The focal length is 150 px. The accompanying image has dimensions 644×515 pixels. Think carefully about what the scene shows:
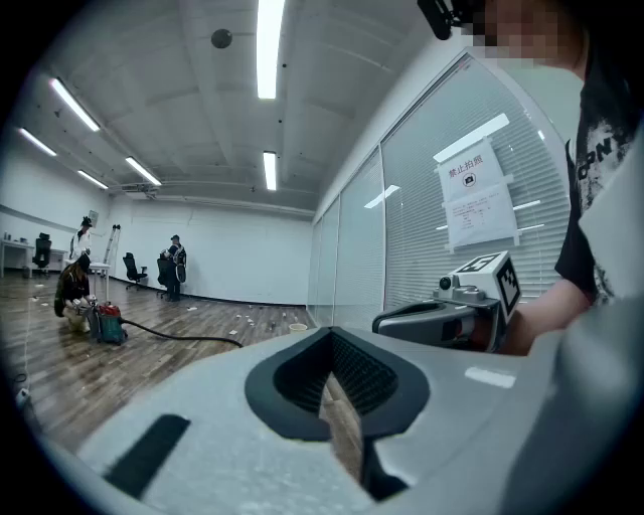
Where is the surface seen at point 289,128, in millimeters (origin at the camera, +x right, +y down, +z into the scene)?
(-681, -2333, 2273)

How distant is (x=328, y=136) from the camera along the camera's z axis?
7.975 feet

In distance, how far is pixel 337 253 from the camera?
2.146 metres

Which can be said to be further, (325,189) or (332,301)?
(325,189)

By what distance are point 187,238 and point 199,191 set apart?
134.6cm

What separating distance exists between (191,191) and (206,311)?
3.246 metres

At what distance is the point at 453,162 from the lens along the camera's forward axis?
23.66 inches

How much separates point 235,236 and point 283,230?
1311 millimetres

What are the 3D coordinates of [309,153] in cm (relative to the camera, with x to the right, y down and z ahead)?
(-36.4, -217.8, 288.7)

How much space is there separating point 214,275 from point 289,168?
335.9cm

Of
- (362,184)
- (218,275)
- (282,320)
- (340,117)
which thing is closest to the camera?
(362,184)

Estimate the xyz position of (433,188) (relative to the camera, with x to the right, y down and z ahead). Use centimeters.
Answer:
(62.7, -39.4, 74.8)

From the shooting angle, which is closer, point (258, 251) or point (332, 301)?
point (332, 301)

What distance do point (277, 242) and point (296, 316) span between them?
2012mm

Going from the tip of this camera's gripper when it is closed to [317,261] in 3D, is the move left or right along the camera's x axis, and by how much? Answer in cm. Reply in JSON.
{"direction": "left", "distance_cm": 20.3}

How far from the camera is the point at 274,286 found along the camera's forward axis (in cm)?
397.5

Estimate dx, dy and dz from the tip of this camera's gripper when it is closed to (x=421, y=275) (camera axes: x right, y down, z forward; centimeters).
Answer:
(54.9, 6.3, 70.3)

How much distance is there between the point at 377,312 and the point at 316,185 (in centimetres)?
373.0

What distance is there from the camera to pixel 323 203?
3224 mm

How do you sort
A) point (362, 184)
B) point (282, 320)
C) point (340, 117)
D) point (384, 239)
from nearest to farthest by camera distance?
1. point (384, 239)
2. point (362, 184)
3. point (340, 117)
4. point (282, 320)

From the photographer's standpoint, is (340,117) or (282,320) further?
(282,320)

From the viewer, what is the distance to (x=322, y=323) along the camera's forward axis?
2.508 metres

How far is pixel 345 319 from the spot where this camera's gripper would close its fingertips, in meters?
1.733

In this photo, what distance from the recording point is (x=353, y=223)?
174.2 cm

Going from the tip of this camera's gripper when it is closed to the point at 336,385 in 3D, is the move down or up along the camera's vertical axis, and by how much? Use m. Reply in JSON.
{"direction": "down", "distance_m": 1.214}

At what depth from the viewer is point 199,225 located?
3.458 metres

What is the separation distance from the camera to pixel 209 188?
338.6cm
